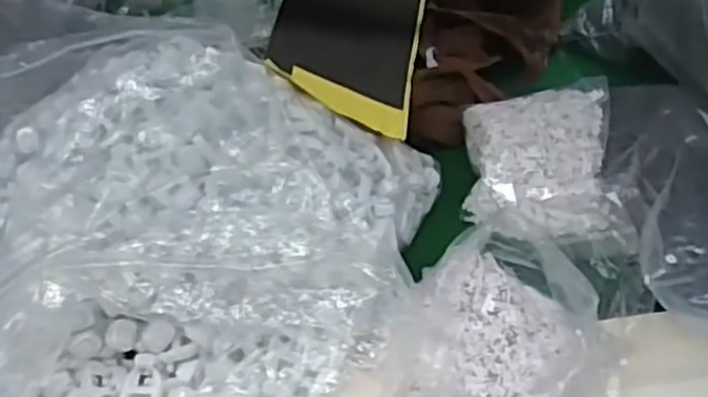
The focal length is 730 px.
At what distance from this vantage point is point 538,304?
393 mm

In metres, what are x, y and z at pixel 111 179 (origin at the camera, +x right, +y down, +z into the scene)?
(-0.134, -0.011, 0.407)

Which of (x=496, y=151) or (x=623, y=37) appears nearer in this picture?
(x=496, y=151)

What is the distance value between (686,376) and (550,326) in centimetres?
7.2

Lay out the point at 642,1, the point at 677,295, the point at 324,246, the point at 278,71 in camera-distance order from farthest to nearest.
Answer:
the point at 642,1
the point at 278,71
the point at 324,246
the point at 677,295

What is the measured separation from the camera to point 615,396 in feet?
1.180

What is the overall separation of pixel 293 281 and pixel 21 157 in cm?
17.5

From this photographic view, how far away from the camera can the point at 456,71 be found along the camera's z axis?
19.69 inches

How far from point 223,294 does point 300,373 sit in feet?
0.189

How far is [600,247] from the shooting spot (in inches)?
14.90

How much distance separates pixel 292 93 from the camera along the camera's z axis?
425 millimetres

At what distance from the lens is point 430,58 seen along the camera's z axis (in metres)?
0.503

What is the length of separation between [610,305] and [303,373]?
15.8cm

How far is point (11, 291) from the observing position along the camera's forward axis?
33.5cm

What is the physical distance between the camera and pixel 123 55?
43.4 cm

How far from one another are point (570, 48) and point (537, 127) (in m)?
0.152

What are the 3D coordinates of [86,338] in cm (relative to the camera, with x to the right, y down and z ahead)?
(-13.9, 7.3, 38.5)

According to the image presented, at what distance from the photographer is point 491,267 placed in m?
0.413

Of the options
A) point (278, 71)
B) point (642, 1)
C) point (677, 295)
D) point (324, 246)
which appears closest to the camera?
point (677, 295)

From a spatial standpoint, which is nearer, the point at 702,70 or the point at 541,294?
the point at 541,294

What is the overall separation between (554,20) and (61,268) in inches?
16.73

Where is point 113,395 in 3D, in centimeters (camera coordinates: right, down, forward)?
(-12.7, 10.4, 39.2)

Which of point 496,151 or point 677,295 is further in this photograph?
point 496,151
